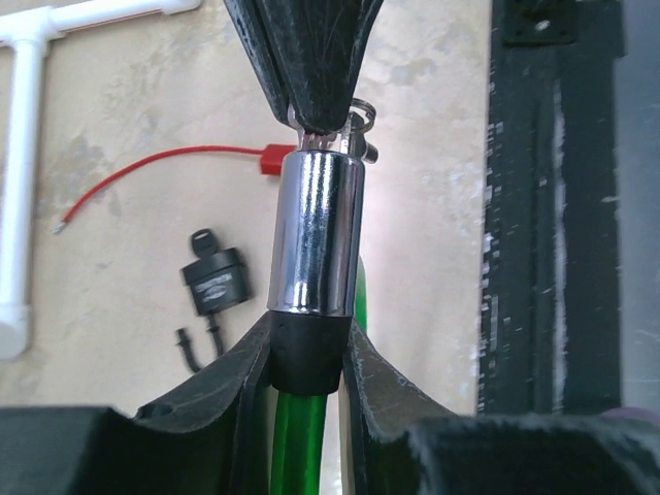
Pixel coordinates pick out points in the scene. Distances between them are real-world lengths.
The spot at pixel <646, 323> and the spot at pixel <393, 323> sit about 20cm from each other.
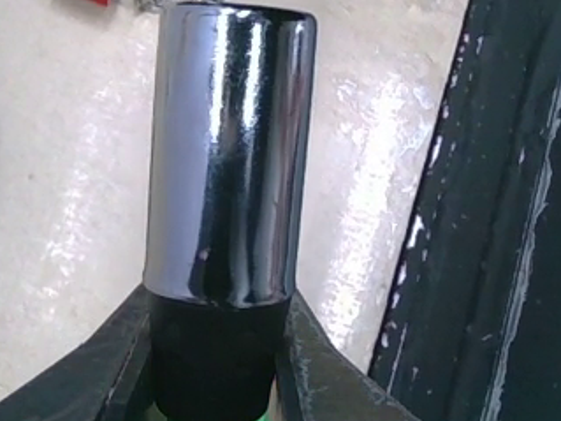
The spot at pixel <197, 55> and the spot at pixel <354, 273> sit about 30cm from each other.
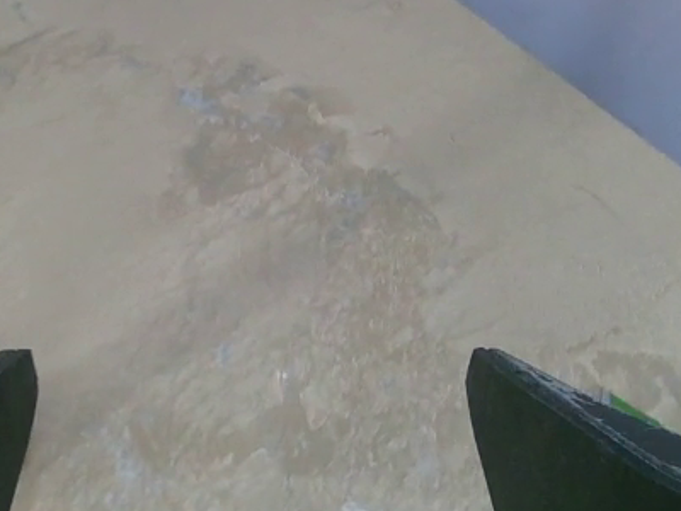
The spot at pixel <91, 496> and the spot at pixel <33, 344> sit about 7cm from each other.
